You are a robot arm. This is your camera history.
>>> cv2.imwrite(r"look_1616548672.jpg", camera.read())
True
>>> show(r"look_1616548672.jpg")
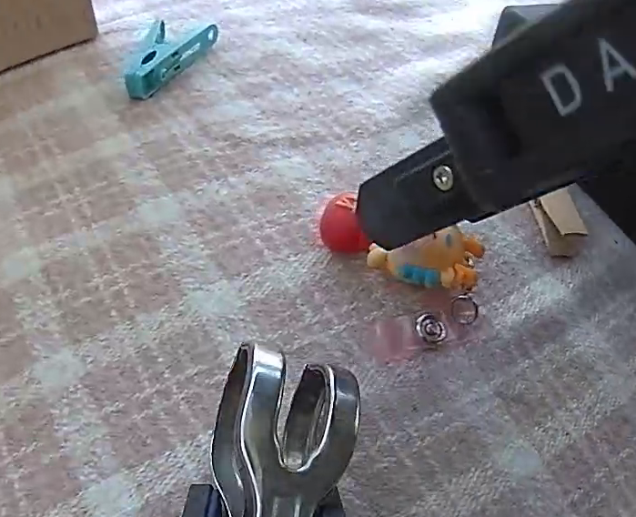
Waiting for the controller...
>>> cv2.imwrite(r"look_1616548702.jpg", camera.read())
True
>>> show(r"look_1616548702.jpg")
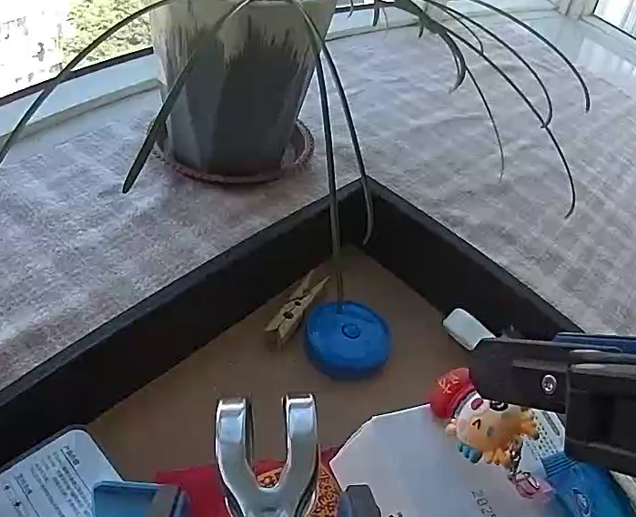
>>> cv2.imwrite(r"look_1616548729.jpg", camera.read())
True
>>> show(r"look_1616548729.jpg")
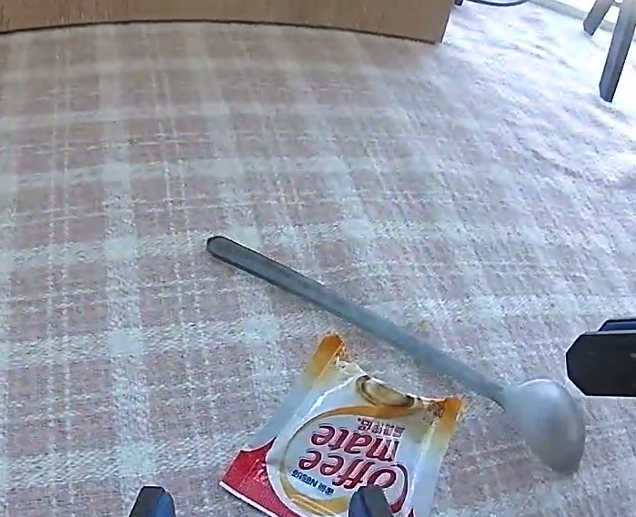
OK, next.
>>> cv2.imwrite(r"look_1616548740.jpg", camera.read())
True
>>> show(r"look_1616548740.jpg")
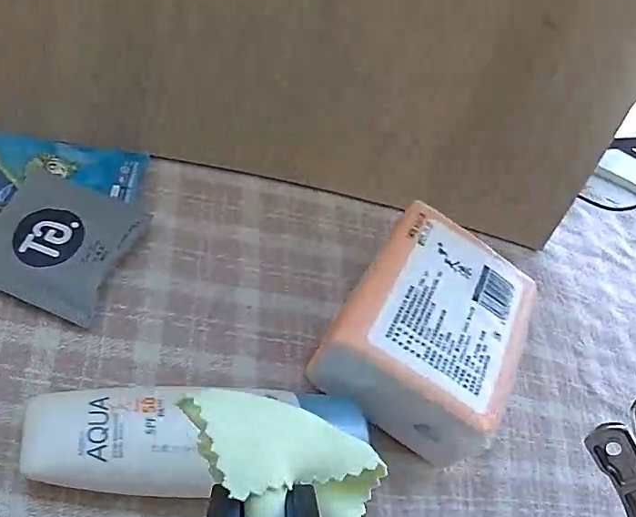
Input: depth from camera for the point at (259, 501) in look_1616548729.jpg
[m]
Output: ~0.156 m.
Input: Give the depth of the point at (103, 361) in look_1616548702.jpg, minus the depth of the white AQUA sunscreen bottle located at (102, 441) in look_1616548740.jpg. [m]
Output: 0.063 m.
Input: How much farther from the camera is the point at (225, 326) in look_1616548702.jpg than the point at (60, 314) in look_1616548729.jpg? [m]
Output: 0.132 m.
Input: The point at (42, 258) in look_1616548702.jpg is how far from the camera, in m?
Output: ~0.347 m.
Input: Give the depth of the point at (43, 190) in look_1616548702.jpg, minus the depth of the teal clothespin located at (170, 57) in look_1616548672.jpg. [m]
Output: 0.149 m.
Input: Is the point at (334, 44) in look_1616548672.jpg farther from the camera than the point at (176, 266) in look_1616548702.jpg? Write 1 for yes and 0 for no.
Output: 0
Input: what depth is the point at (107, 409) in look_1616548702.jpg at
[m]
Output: ~0.257 m.
